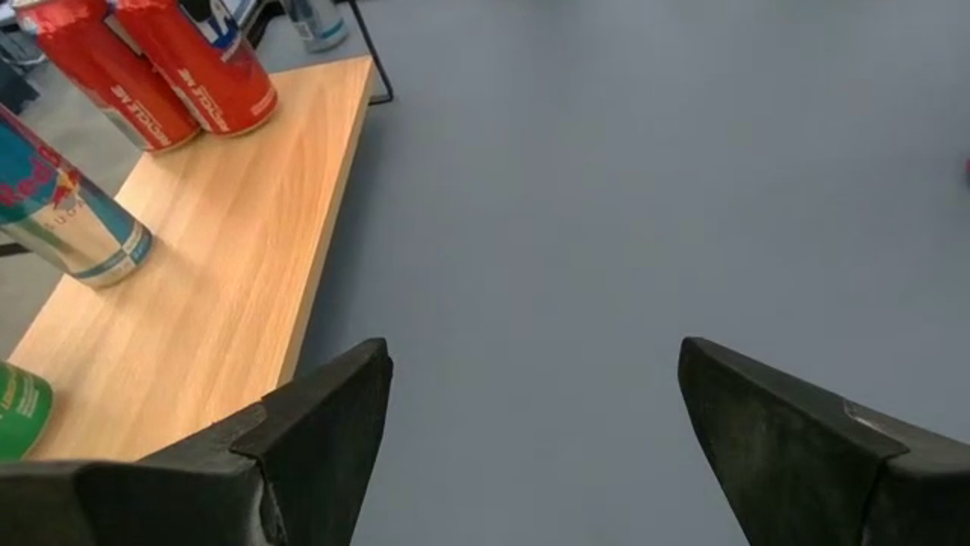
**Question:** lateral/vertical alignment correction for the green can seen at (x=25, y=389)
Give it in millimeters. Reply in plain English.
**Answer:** Move the gripper 253 mm left and 86 mm down.

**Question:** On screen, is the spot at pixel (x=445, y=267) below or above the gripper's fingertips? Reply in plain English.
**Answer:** In the image, the spot at pixel (x=445, y=267) is above the gripper's fingertips.

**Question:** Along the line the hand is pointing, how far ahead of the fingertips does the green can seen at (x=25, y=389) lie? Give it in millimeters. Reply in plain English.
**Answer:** Something like 121 mm.

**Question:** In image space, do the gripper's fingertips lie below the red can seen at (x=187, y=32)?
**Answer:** Yes.

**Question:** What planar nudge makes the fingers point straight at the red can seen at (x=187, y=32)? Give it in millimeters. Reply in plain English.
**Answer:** The move is 221 mm left and 100 mm up.

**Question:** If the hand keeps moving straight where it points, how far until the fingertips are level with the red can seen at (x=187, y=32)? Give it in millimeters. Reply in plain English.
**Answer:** 277 mm in the pointing direction.

